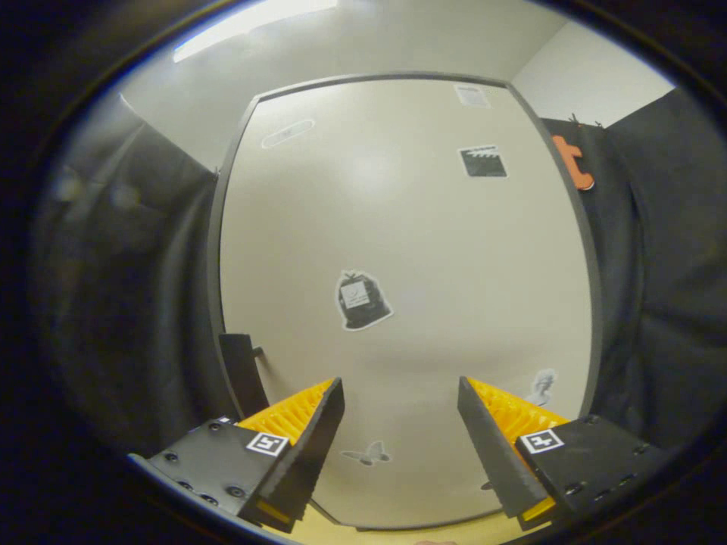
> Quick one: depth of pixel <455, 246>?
Approximately 150 millimeters.
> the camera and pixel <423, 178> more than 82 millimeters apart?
yes
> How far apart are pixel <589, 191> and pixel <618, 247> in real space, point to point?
Close to 246 millimeters.
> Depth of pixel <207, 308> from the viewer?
Close to 718 millimeters.
